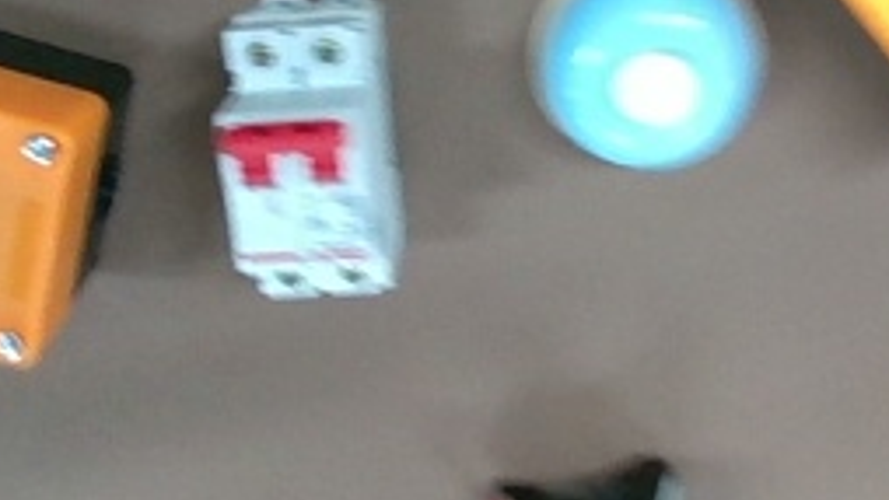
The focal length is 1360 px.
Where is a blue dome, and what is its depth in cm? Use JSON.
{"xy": [642, 40], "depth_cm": 36.2}
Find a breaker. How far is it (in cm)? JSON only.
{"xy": [302, 127], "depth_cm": 34.3}
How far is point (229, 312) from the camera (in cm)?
43.6
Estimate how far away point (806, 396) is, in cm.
45.1
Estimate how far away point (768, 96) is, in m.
0.41
